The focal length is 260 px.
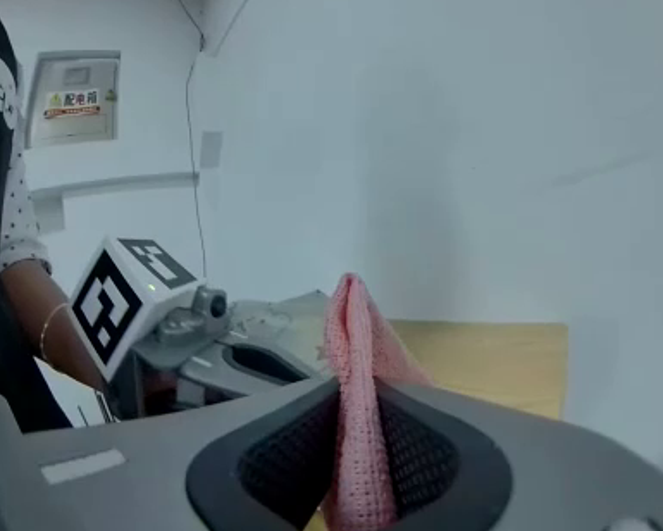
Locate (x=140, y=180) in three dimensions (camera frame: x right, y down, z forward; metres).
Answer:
(-0.931, -0.398, 1.085)

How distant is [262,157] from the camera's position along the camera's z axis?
36.71 inches

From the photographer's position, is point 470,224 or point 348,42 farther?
point 348,42

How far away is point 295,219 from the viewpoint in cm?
86.0

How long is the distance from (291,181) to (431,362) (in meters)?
0.68

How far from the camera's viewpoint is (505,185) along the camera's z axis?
382 millimetres

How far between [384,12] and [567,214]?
0.59 m

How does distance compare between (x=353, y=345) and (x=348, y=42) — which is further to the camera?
(x=348, y=42)

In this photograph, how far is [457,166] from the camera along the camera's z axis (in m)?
0.44

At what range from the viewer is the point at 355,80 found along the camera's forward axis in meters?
0.56

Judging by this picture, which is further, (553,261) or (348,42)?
(348,42)

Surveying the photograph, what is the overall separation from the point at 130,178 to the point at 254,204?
0.65 m

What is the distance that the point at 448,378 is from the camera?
1.161ft

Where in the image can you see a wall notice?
[76,100]

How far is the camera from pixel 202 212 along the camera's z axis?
4.239 ft

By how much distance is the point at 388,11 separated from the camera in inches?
17.22

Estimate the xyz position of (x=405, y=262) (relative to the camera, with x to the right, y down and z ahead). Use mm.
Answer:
(171, -5, 585)

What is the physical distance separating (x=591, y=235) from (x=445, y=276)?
287mm
